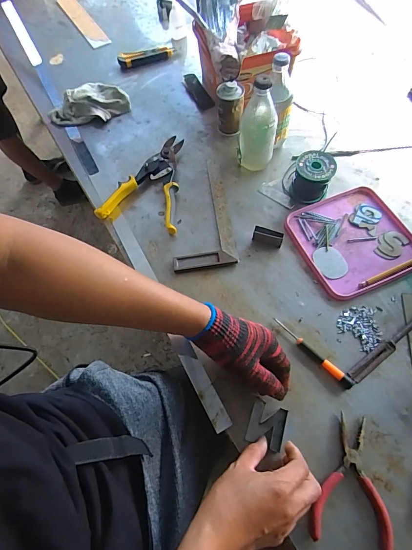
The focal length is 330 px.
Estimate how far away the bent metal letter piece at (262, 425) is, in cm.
45.3
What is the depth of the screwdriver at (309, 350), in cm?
49.7
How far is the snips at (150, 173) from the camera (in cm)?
66.0
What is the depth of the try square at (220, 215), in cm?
62.8
